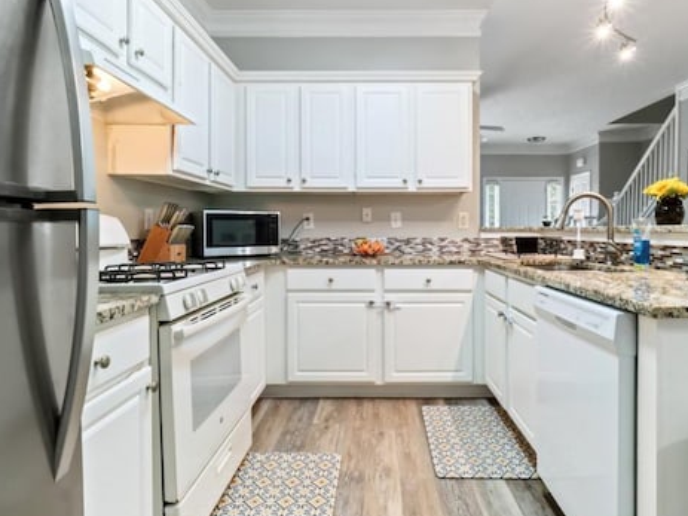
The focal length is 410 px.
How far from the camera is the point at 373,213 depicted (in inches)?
127

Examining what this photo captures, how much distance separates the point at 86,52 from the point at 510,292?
2036 millimetres

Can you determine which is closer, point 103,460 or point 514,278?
point 103,460

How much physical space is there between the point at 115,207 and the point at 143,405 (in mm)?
1255

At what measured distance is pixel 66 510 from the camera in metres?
0.80

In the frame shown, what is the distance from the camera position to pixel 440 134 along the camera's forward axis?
285 cm

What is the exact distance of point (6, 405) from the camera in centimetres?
66

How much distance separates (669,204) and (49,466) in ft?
7.95

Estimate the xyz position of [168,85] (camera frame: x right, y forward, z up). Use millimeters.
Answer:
(-826, 1975, 826)

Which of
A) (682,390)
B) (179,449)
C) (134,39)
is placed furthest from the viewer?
(134,39)

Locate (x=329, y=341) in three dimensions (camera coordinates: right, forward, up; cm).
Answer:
(-8, 273, -54)

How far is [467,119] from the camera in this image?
2.82 metres

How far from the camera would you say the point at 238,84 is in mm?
2936

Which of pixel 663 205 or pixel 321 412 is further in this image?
pixel 321 412

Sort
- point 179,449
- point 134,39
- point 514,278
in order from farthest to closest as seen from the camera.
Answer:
point 514,278, point 134,39, point 179,449

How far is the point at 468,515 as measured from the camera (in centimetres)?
163

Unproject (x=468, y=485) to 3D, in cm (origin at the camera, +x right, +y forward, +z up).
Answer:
(55, 181, -99)

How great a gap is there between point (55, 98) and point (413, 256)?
2.47 metres

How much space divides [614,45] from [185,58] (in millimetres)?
3674

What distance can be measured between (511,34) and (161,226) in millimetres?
3104

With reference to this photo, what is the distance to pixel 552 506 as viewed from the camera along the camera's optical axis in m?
1.65

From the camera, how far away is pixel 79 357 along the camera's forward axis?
75 centimetres

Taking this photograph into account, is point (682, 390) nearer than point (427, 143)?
Yes
